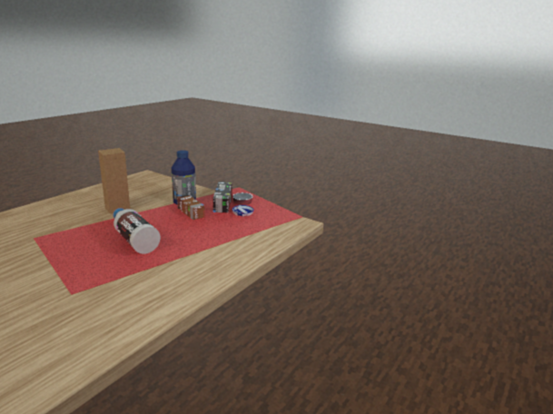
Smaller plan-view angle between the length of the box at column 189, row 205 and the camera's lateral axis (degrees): 52
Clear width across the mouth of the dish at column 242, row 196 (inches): 2.0
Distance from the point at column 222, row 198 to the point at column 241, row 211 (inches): 2.4
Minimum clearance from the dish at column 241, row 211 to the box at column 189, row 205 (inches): 2.9
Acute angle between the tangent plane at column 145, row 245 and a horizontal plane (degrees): 90
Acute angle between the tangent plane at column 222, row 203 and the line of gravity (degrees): 0
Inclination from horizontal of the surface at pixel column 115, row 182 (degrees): 90
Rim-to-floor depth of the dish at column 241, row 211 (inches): 0.3
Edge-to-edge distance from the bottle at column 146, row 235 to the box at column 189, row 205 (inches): 5.0
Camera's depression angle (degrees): 23
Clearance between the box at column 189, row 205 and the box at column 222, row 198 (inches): 1.3
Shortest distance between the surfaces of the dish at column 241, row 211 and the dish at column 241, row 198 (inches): 0.8
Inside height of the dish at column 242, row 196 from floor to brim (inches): 0.5
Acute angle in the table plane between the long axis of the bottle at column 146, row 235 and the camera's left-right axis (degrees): 51
